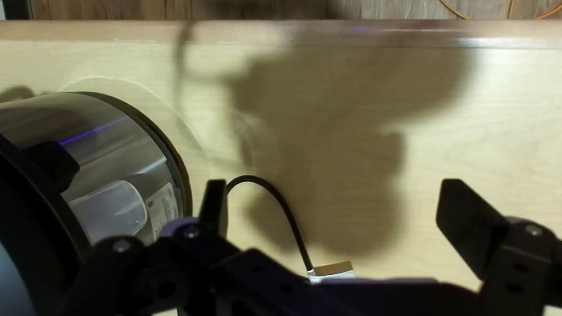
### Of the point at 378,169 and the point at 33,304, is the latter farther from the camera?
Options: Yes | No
No

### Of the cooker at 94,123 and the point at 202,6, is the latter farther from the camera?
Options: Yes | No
Yes

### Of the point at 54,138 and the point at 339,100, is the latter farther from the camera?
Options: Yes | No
Yes

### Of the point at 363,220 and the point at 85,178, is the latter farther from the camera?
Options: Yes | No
No

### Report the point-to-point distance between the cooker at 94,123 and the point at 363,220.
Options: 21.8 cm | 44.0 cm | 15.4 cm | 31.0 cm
31.0 cm

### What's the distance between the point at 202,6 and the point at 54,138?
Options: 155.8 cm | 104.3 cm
104.3 cm

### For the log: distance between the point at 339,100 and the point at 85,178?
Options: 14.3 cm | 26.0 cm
26.0 cm

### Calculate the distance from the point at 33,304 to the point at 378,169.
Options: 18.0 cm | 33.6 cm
33.6 cm

